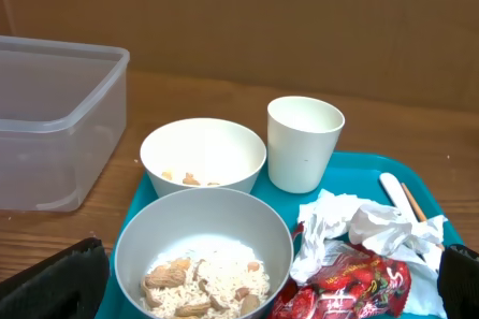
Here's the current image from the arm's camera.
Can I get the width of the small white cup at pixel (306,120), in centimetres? 6.6
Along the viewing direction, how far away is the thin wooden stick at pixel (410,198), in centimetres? 38.1
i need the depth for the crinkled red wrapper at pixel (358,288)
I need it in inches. 8.4
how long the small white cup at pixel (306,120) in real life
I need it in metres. 0.102
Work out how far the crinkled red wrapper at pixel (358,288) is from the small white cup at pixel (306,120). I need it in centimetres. 20.0
